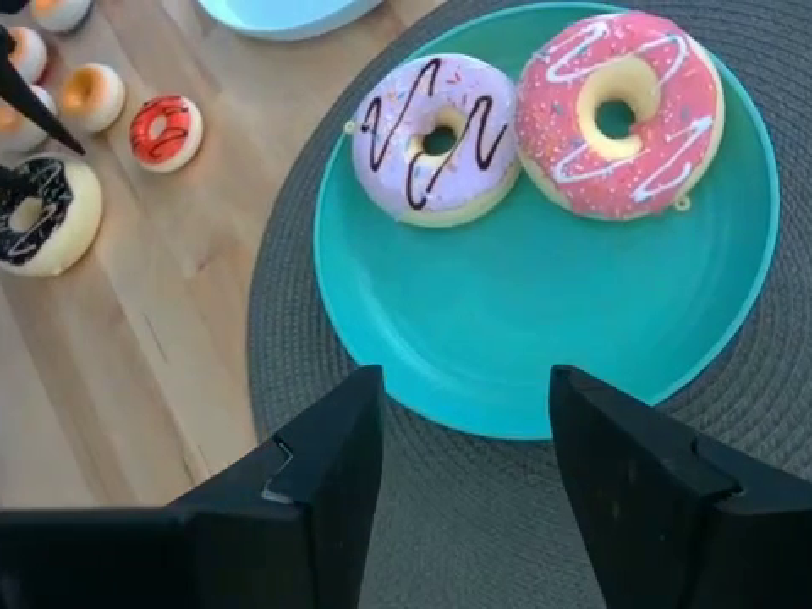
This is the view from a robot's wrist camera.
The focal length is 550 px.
On screen, must the pale pink donut located at x=432, y=137 move down or up to reach the green plate located at x=530, y=322?
A) up
B) down
Answer:
B
to avoid bumping into the green plate located at x=530, y=322, should the gripper go left or right?
A) right
B) left
Answer:
B
